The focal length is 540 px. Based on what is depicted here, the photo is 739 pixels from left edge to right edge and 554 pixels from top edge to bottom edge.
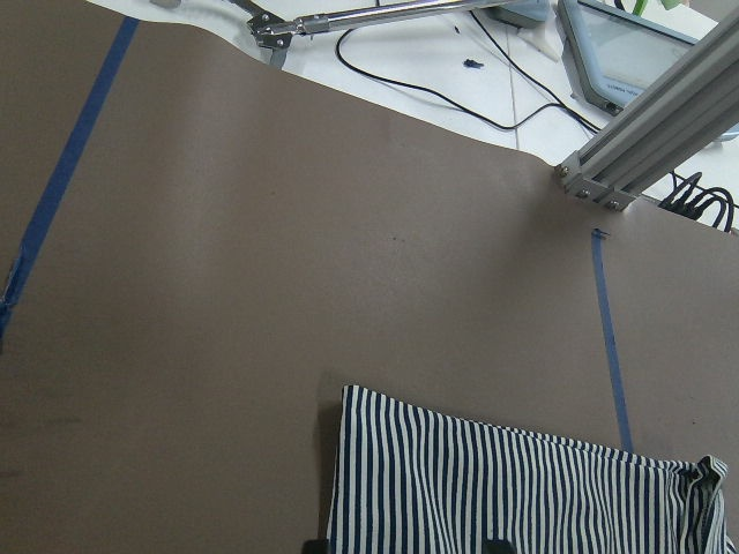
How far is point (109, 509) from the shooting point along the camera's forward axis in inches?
9.80

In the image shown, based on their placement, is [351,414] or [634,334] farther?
[634,334]

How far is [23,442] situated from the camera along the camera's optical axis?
0.248 metres

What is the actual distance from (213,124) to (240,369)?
173 mm

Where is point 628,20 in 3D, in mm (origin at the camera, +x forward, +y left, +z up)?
(852, -412, 414)

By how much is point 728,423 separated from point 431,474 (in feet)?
0.912

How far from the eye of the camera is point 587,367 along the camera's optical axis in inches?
15.74

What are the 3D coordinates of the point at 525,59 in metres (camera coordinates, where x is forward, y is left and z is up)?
(0.744, -0.216, 0.306)

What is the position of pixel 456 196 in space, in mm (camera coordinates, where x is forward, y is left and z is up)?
(425, -69, 66)

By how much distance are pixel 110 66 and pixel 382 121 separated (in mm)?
198

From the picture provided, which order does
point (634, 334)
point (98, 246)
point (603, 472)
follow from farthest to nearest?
point (634, 334) → point (603, 472) → point (98, 246)

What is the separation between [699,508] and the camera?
37.5cm

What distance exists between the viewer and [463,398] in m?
0.348

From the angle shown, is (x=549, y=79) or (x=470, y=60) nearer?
(x=470, y=60)

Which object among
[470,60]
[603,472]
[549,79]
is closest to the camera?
[603,472]

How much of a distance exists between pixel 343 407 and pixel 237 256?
0.368 ft

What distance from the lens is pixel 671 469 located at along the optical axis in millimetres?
380

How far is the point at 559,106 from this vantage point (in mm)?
727

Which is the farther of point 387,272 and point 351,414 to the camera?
point 387,272

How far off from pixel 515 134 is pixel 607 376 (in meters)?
0.362

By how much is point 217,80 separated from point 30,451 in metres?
0.266

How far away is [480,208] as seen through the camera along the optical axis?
0.430 meters

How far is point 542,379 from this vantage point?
1.246ft
